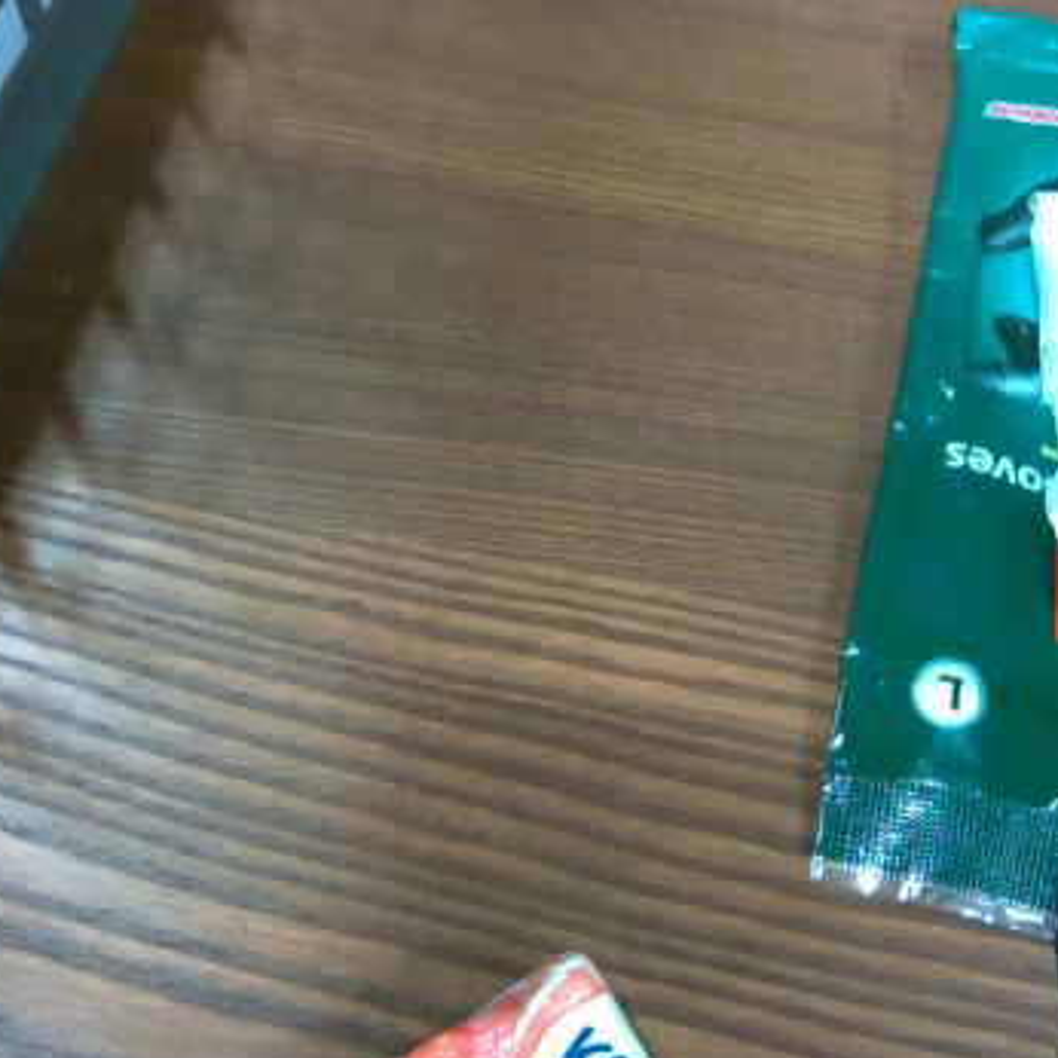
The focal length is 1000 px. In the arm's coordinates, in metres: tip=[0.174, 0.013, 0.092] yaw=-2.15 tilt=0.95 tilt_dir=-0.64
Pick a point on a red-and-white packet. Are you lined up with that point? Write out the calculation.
Red-and-white packet: at (545, 1050)
Where the gripper would land, going straight down: (488, 991)
Offset right in the picture ≈ 0.010 m
Offset up in the picture ≈ -0.010 m
Picture right, in the arm's axes = (cos(yaw), sin(yaw)) = (cos(-2.15), sin(-2.15)) = (-0.547, -0.837)
Picture up, in the arm's axes = (-sin(yaw), cos(yaw)) = (0.837, -0.547)
Move = offset right × picture right + offset up × picture up = 0.010 × (-0.547, -0.837) + (-0.010) × (0.837, -0.547) = (-0.014, -0.003) m
Goal = tip + move = (0.174, 0.013) + (-0.014, -0.003) = (0.160, 0.010) m
Length of the move = √((-0.014)² + (-0.003)²) = 0.014 m
Lined up (within 0.02 m)? 0.014 < 0.02, so yes
